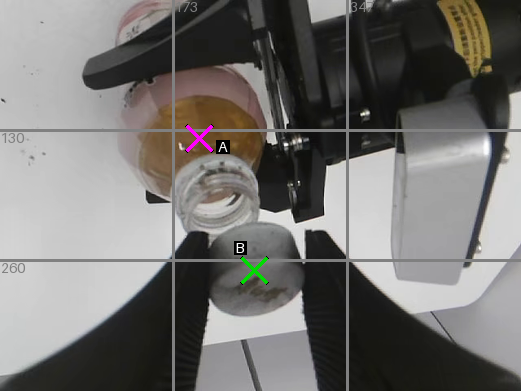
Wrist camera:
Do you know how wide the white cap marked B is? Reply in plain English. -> The real-world width of the white cap marked B is close to 25 millimeters.
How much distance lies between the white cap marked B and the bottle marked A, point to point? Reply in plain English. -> The distance separating the white cap marked B and the bottle marked A is roughly 52 millimeters.
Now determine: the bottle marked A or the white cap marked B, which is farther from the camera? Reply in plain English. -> Looking at the bottle marked A and the white cap marked B, the one further back is the bottle.
